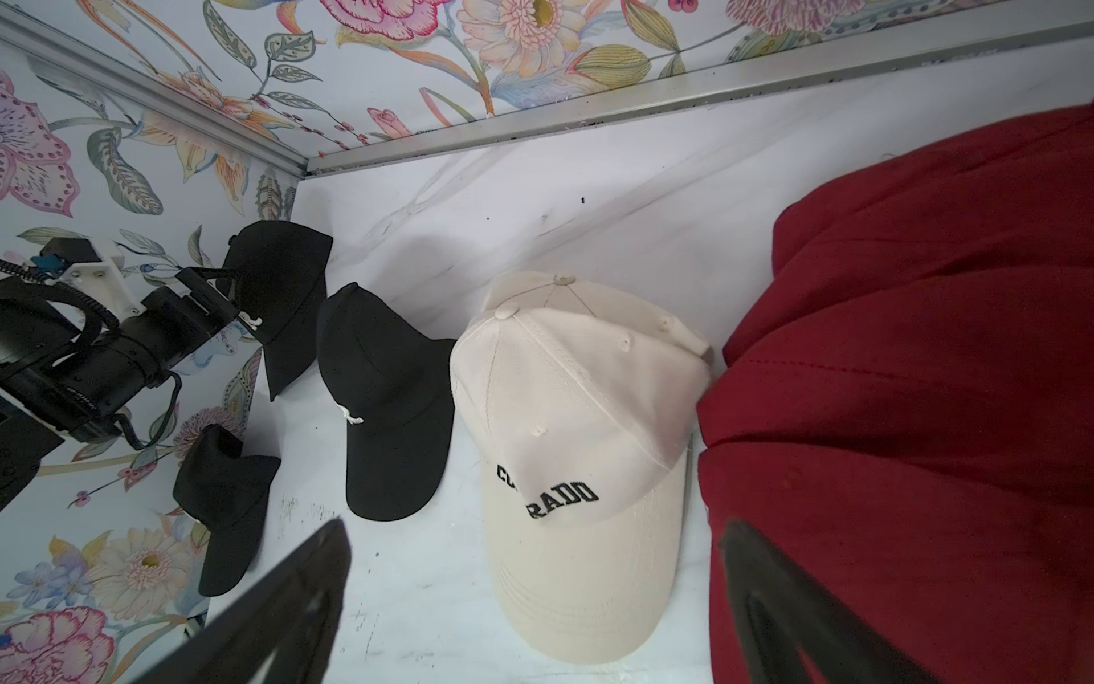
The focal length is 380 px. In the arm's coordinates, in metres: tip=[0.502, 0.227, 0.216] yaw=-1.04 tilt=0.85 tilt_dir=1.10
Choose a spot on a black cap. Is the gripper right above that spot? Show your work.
Black cap: at (382, 364)
Where the gripper would land: (685, 470)
Offset right in the image: about -0.231 m
Offset up in the image: about 0.072 m
Image right, in the arm's axes = (cos(yaw), sin(yaw)) = (cos(-1.04), sin(-1.04)) = (0.506, -0.862)
Image up, in the arm's axes = (-sin(yaw), cos(yaw)) = (0.862, 0.506)
Move = offset right * image right + offset up * image up = -0.231 * (0.506, -0.862) + 0.072 * (0.862, 0.506) = (-0.055, 0.236) m
Goal = tip + move = (0.502, 0.227) + (-0.055, 0.236) = (0.447, 0.463) m
Distance to move = sqrt((-0.055)^2 + 0.236^2) = 0.242 m
Lined up (within 0.02 m)? 0.242 >= 0.02, so no
